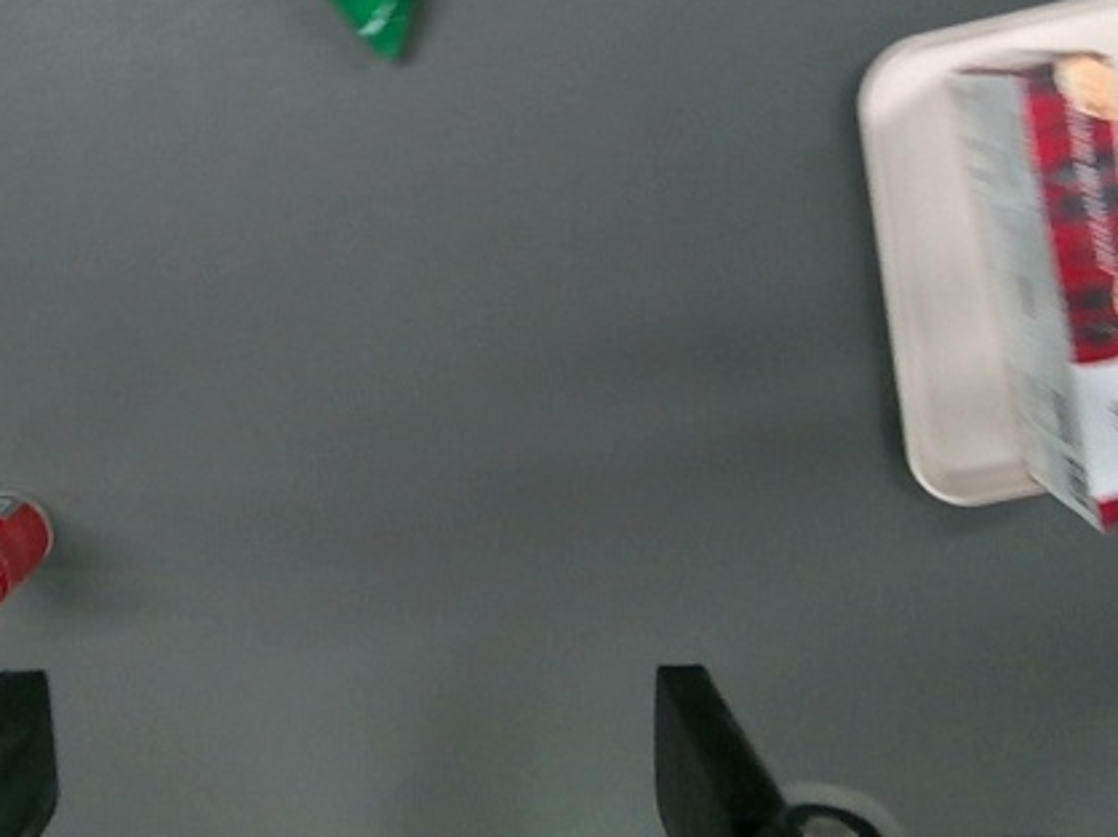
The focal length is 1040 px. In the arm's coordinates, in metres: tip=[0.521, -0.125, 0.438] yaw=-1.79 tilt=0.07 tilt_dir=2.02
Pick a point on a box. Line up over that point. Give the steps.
Box: pixel (1039, 113)
Where the gripper would land: (439, 269)
Error right in the picture ≈ 0.277 m
Error up in the picture ≈ 0.083 m
Picture right, in the arm's axes = (cos(yaw), sin(yaw)) = (cos(-1.79), sin(-1.79)) = (-0.217, -0.976)
Picture up, in the arm's axes = (-sin(yaw), cos(yaw)) = (0.976, -0.217)
Move = error right × picture right + error up × picture up = 0.277 × (-0.217, -0.976) + 0.083 × (0.976, -0.217) = (0.021, -0.288) m
New position = tip + move = (0.521, -0.125) + (0.021, -0.288) = (0.542, -0.413) m
Length of the move = √(0.021² + (-0.288)²) = 0.289 m
Already lined up (within 0.02 m)? 0.289 ≥ 0.02, so no
